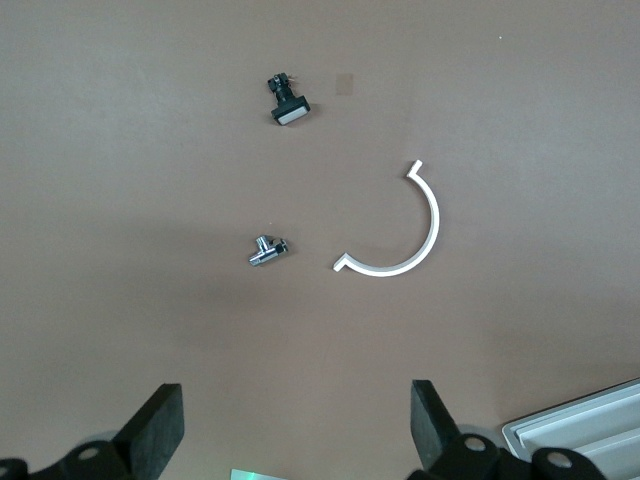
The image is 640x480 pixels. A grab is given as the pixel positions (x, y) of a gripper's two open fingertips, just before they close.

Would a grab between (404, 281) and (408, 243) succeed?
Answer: Yes

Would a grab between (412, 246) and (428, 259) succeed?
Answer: Yes

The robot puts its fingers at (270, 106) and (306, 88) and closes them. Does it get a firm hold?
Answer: Yes

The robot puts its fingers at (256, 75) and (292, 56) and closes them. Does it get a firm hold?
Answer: No

